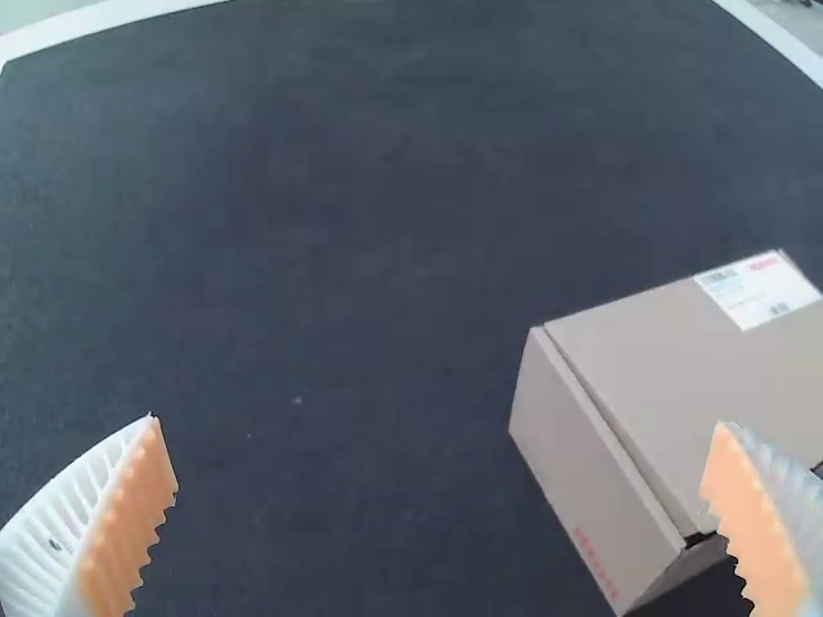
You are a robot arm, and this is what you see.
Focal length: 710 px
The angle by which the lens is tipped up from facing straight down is 42 deg.
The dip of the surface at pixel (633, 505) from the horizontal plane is 88 deg.
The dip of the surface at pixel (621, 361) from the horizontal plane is 4 deg.
